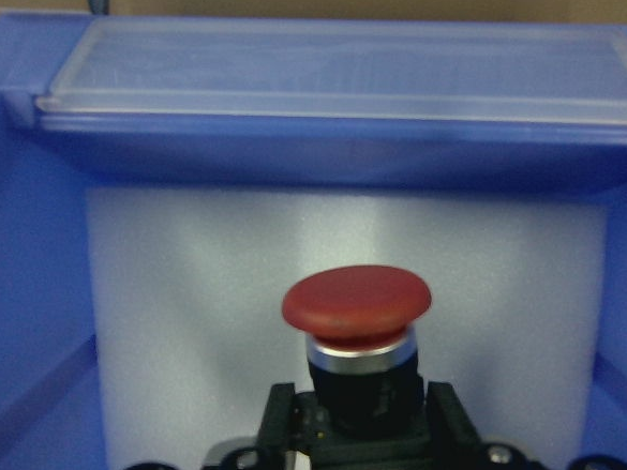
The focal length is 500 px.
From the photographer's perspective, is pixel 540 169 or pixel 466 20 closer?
pixel 540 169

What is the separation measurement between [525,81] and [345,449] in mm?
102

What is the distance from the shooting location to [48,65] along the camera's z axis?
0.129m

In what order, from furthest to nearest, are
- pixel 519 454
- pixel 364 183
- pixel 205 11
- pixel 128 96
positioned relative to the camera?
pixel 205 11
pixel 364 183
pixel 128 96
pixel 519 454

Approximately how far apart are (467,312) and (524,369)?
3.0cm

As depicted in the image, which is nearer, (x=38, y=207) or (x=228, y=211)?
(x=38, y=207)

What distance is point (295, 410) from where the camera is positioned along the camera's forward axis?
0.457ft

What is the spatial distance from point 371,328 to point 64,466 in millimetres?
113

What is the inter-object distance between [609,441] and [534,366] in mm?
32

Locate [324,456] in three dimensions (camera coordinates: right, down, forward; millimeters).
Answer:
(2, 50, 111)

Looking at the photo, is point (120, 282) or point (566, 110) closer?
point (566, 110)

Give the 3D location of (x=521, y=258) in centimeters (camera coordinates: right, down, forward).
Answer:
(7.0, 0.8, 16.6)

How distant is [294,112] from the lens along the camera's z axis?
124 mm

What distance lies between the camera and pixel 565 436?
178 millimetres

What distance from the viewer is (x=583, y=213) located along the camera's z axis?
0.161 meters

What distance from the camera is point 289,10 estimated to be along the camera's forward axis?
0.594ft

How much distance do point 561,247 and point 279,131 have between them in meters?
0.103

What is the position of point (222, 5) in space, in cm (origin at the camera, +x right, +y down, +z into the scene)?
(-3.3, -8.4, 18.2)

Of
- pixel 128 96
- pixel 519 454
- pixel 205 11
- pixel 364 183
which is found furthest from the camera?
pixel 205 11

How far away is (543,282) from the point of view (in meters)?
0.167

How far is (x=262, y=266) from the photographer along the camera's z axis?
0.561 feet

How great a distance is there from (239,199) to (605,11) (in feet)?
0.481

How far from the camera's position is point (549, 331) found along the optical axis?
17.0cm
